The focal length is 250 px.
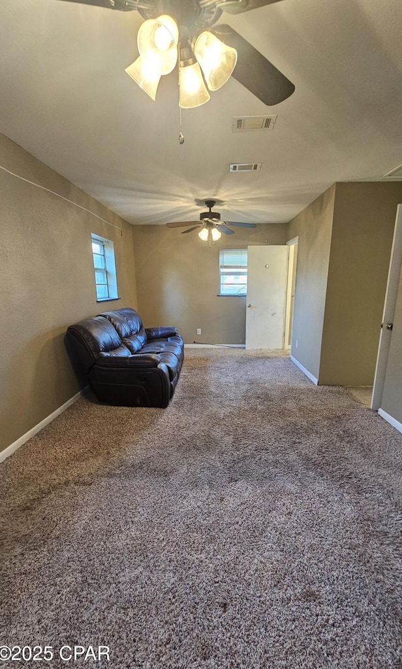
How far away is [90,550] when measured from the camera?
1.35m

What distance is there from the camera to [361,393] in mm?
3188

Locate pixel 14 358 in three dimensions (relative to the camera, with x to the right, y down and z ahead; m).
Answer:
(-1.59, 0.20, 2.19)

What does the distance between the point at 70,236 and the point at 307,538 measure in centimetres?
349

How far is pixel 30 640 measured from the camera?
1.01m

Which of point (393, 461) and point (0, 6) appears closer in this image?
point (0, 6)

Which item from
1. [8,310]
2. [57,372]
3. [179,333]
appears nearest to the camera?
[8,310]

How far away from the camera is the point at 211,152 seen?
2261 mm

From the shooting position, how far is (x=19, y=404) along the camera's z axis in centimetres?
223

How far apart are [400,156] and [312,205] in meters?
1.41

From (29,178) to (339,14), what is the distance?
2.49 meters

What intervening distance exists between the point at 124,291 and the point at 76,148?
107 inches

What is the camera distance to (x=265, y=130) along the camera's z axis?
6.34ft

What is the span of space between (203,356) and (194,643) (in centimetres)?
394

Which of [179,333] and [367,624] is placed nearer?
[367,624]

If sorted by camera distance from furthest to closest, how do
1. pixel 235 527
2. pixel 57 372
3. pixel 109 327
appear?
pixel 109 327 > pixel 57 372 > pixel 235 527

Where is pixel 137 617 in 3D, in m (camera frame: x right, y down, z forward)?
(-0.27, 1.21, 1.07)

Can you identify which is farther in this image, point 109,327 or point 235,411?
point 109,327

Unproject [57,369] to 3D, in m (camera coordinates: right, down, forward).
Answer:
(-1.55, 0.38, 2.77)

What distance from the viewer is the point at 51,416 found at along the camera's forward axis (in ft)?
8.69

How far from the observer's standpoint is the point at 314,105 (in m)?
1.65

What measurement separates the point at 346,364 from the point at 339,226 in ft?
5.74

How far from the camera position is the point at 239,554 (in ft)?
4.31
